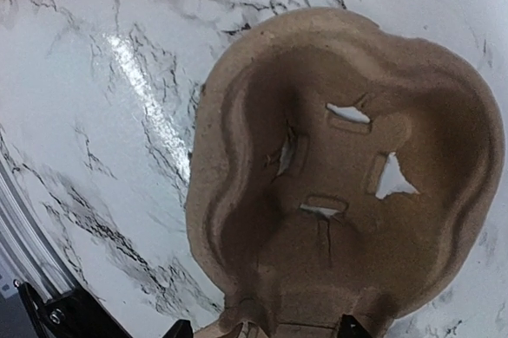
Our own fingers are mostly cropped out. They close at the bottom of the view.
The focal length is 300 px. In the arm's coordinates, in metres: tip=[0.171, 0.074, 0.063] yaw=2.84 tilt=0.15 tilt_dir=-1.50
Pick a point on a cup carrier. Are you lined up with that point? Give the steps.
Cup carrier: pixel (339, 194)
Where the gripper would land: (266, 314)
Gap right in the picture ≈ 0.032 m
Gap up in the picture ≈ 0.032 m
Picture right, in the arm's axes = (cos(yaw), sin(yaw)) = (cos(2.84), sin(2.84)) = (-0.955, 0.297)
Picture up, in the arm's axes = (-sin(yaw), cos(yaw)) = (-0.297, -0.955)
Move = gap right × picture right + gap up × picture up = 0.032 × (-0.955, 0.297) + 0.032 × (-0.297, -0.955) = (-0.040, -0.021) m
Target = tip + move = (0.171, 0.074) + (-0.040, -0.021) = (0.131, 0.053) m
Distance to move = √((-0.040)² + (-0.021)²) = 0.045 m
Lined up (within 0.02 m)? 0.045 ≥ 0.02, so no
